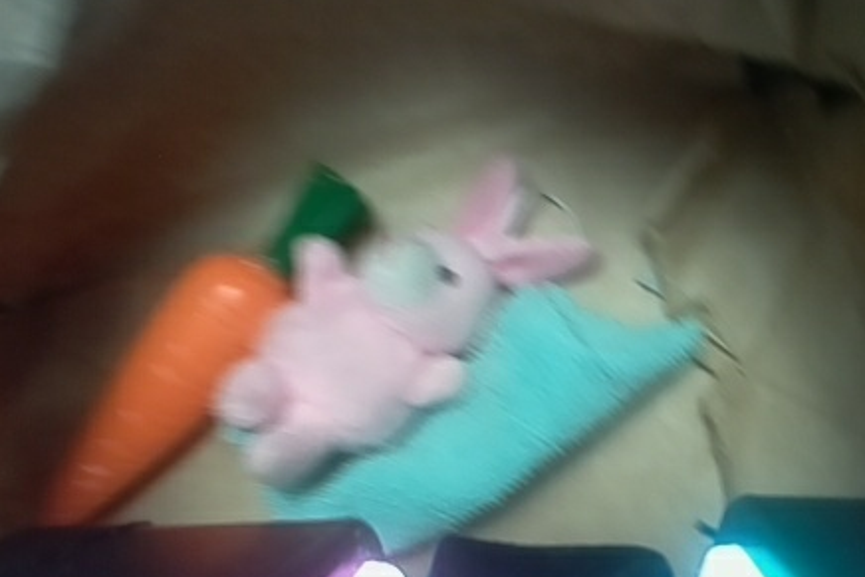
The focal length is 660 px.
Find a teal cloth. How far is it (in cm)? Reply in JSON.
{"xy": [558, 369], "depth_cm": 15.9}
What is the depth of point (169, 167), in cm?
18.3
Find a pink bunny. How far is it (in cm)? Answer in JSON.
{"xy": [360, 351], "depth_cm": 16.2}
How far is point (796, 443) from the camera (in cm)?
18.5
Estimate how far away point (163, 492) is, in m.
0.18
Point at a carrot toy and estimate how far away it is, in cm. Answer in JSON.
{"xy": [205, 326], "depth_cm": 16.7}
